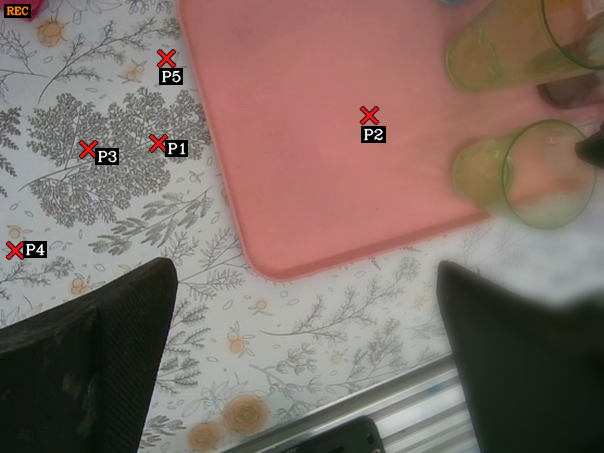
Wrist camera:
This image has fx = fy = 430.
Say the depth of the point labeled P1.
about 0.354 metres
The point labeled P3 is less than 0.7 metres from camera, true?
yes
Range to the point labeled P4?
about 0.343 metres
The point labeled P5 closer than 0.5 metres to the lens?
yes
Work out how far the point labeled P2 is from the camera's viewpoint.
about 0.380 metres
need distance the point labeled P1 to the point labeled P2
about 0.186 metres
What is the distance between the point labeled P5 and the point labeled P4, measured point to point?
about 0.200 metres
